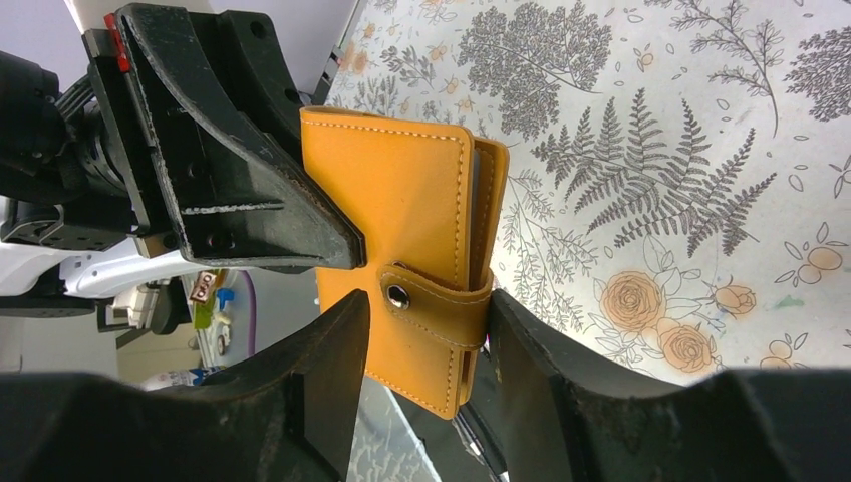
From the viewpoint of this photo, the card holder near (408, 175) is 134 millimetres away.
In the left-right direction, the card holder near (408, 175) is displaced from the claw by 6 millimetres left.
